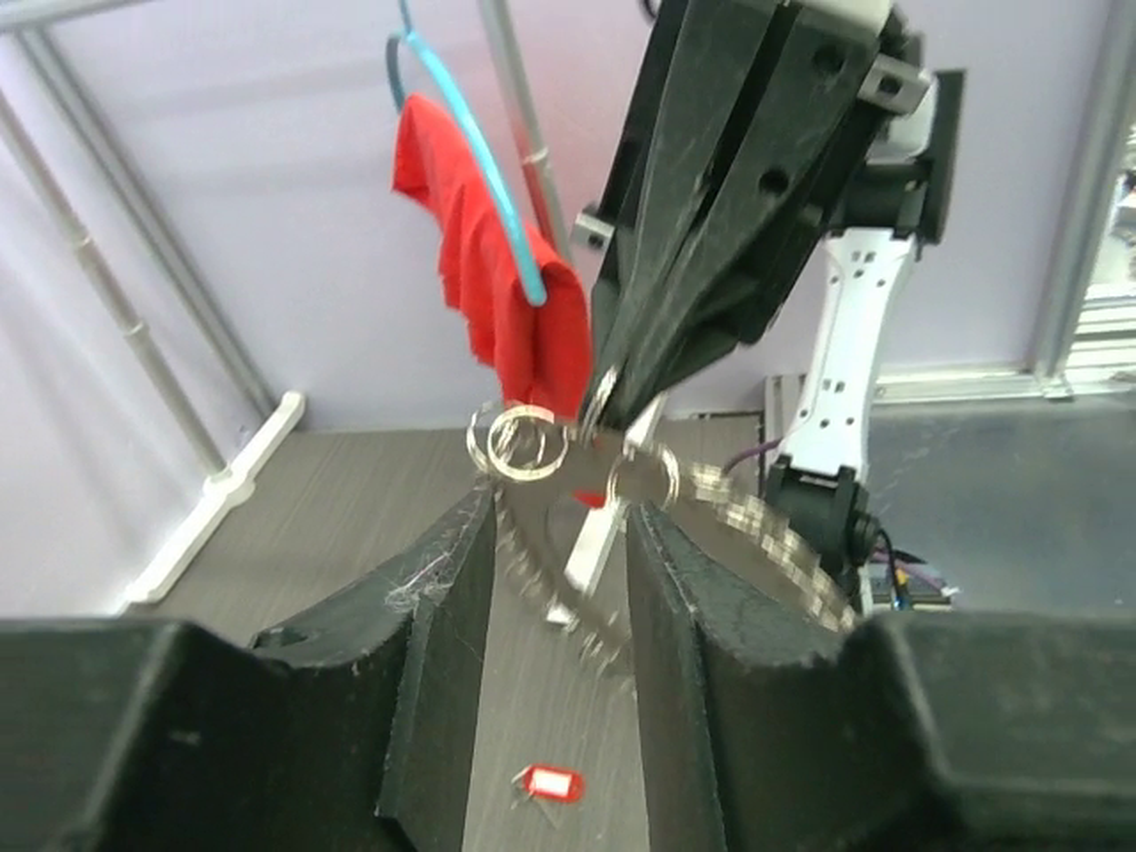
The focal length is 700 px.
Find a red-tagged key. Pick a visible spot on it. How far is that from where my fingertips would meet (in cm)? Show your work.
Where the fingertips would meet: pixel (557, 508), depth ≈ 14.9 cm
Red-tagged key: pixel (545, 781), depth ≈ 53.7 cm
Forward = object depth - fingertip depth = 53.7 - 14.9 = 38.8 cm
Right of the fingertips ≈ -1.5 cm
Down from the fingertips ≈ 25.7 cm
Total distance = sqrt(forward^2 + right^2 + down^2) = sqrt(38.8^2 + (-1.5)^2 + 25.7^2) = 46.6 cm
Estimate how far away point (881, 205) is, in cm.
51.7
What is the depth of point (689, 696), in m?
0.070
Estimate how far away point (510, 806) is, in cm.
52.9
